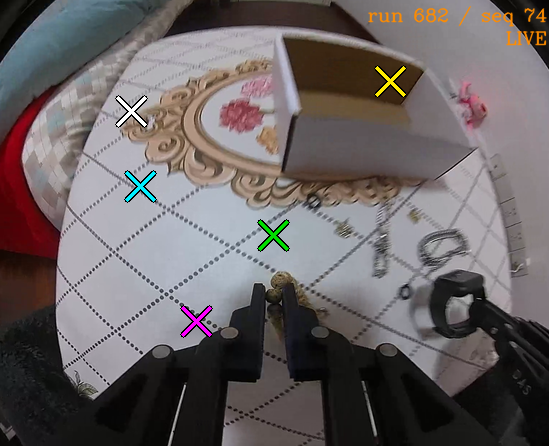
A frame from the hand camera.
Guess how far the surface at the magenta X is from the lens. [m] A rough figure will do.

about 0.14 metres

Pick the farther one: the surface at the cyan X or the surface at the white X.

the surface at the white X

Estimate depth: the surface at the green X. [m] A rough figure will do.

about 0.16 metres

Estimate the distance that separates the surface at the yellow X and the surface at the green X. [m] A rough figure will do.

about 0.22 metres

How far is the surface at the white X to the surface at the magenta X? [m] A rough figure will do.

about 0.24 metres

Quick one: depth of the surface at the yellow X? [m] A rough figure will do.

about 0.19 metres

